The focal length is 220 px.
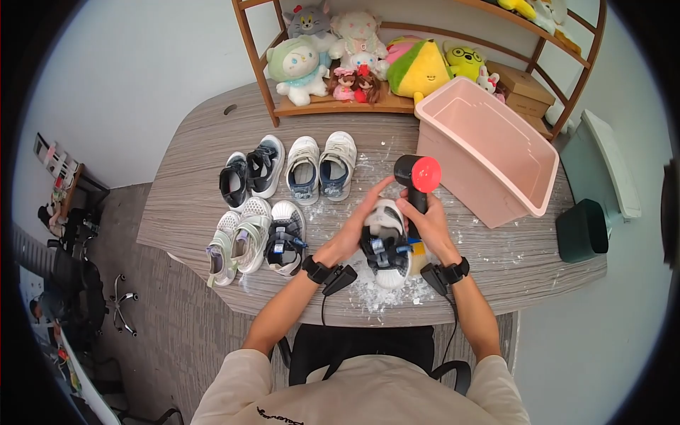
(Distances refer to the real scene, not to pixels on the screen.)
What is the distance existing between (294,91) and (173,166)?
52.2 cm

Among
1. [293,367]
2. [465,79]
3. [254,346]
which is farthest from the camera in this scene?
[293,367]

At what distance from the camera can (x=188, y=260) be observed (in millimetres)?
477

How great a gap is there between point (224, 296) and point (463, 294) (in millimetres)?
517

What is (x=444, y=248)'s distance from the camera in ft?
1.153

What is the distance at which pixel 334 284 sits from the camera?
15.02 inches

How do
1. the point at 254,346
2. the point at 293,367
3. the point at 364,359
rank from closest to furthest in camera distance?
the point at 254,346 < the point at 364,359 < the point at 293,367

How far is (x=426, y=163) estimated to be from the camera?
1.090 ft

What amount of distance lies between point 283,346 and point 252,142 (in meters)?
0.645

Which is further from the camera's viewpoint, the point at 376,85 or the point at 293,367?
the point at 293,367

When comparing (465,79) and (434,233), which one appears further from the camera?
(465,79)

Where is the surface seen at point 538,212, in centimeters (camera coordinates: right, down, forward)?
(33.2, -0.2, 26.7)

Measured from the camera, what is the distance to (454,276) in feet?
1.155

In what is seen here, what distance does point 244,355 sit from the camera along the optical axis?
0.268 metres

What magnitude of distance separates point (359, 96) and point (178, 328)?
5.808ft

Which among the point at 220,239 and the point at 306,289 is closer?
the point at 306,289

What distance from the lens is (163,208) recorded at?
543mm

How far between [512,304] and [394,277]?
0.326 metres

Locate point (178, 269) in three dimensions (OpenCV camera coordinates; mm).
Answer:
(-1241, 413, 1213)

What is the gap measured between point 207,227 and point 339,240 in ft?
1.279

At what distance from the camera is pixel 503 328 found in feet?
3.136

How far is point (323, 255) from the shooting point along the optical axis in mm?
351

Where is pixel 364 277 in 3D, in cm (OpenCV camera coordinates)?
(3.6, 13.2, 43.7)
